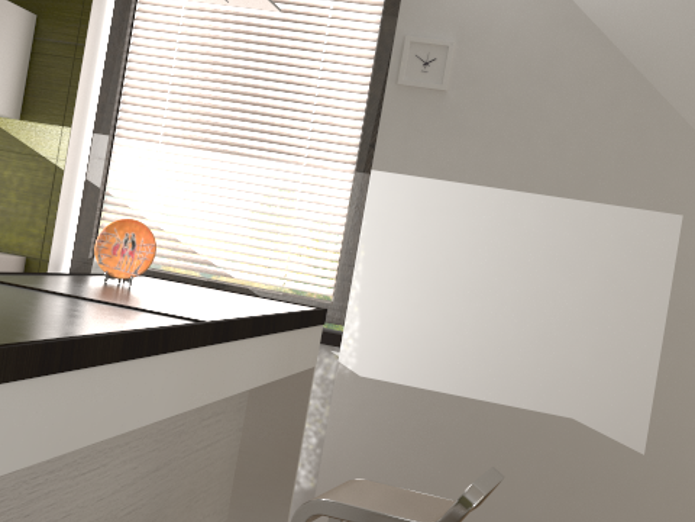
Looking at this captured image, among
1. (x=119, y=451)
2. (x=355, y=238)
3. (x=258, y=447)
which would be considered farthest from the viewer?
(x=355, y=238)

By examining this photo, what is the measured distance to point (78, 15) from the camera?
5104mm

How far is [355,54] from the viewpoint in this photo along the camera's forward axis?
16.8ft

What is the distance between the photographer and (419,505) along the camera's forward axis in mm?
3274

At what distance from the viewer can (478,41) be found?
474 centimetres

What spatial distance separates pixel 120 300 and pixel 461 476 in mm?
2043

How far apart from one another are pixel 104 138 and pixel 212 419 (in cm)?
179

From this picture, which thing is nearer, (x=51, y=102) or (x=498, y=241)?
(x=498, y=241)

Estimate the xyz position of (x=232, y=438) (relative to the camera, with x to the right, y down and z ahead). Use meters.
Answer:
(-0.38, 0.58, 4.18)

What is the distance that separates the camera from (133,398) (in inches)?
94.1

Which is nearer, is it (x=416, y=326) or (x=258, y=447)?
(x=258, y=447)

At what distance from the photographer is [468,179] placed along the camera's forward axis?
474cm

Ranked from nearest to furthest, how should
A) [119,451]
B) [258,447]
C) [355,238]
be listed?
[119,451], [258,447], [355,238]

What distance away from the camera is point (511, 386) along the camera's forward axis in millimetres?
4705

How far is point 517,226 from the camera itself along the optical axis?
4710 mm

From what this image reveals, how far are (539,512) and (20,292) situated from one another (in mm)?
2500

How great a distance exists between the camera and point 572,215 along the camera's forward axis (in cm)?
468

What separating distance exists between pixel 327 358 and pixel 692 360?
1297 millimetres

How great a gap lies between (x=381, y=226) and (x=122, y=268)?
1350 mm

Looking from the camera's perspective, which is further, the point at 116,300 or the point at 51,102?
the point at 51,102

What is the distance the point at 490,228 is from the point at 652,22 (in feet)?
2.97

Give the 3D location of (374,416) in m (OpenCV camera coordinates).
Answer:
(0.10, 0.57, 4.78)

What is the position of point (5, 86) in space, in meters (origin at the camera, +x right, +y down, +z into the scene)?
(-1.34, -0.69, 4.94)
